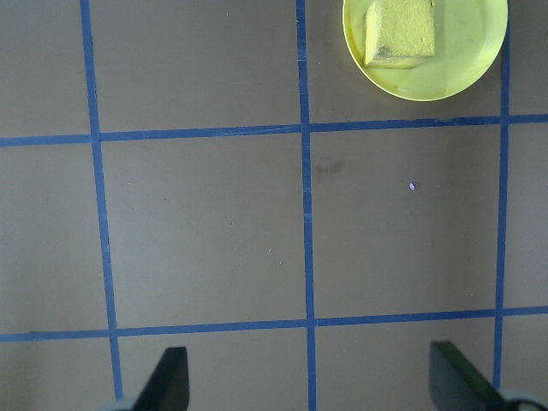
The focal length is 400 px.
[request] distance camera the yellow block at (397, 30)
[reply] 15.4 inches
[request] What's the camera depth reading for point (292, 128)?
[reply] 18.3 inches
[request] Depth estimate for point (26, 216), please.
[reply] 18.5 inches
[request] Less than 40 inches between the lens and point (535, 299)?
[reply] Yes
